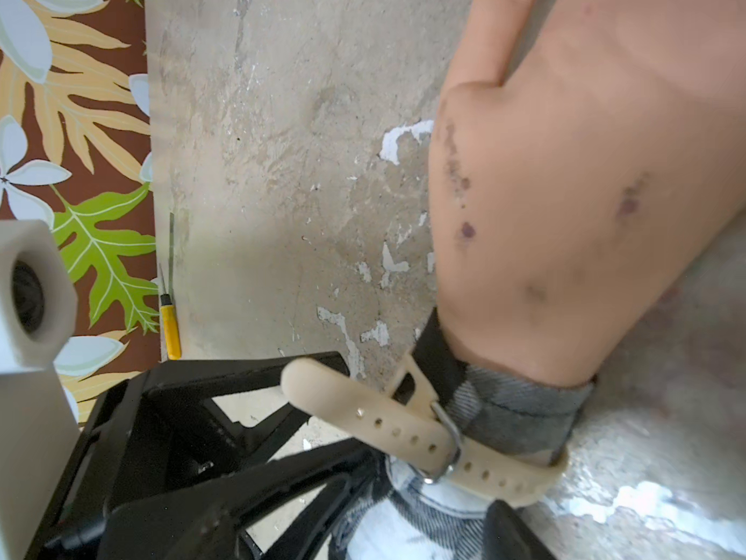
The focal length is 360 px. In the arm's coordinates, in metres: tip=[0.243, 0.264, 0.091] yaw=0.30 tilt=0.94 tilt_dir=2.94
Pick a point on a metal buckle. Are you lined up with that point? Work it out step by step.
Metal buckle: at (441, 474)
Going straight down, the gripper lands at: (420, 489)
Error right in the image ≈ 0.009 m
Error up in the image ≈ 0.009 m
Image right, in the arm's axes = (cos(yaw), sin(yaw)) = (cos(0.30), sin(0.30)) = (0.955, 0.296)
Image up, in the arm's axes = (-sin(yaw), cos(yaw)) = (-0.296, 0.955)
Move = error right × image right + error up × image up = 0.009 × (0.955, 0.296) + 0.009 × (-0.296, 0.955) = (0.006, 0.011) m
Target = tip + move = (0.243, 0.264) + (0.006, 0.011) = (0.249, 0.275) m
Length of the move = √(0.006² + 0.011²) = 0.013 m
Lined up (within 0.02 m)? 0.013 < 0.02, so yes
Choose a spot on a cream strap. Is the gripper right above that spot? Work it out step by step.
Cream strap: at (402, 430)
Going straight down, the gripper lands at: (420, 489)
Error right in the image ≈ 0.003 m
Error up in the image ≈ 0.022 m
Image right, in the arm's axes = (cos(yaw), sin(yaw)) = (cos(0.30), sin(0.30)) = (0.955, 0.296)
Image up, in the arm's axes = (-sin(yaw), cos(yaw)) = (-0.296, 0.955)
Move = error right × image right + error up × image up = 0.003 × (0.955, 0.296) + 0.022 × (-0.296, 0.955) = (-0.004, 0.022) m
Target = tip + move = (0.243, 0.264) + (-0.004, 0.022) = (0.239, 0.286) m
Length of the move = √((-0.004)² + 0.022²) = 0.022 m
Lined up (within 0.02 m)? 0.022 ≥ 0.02, so no
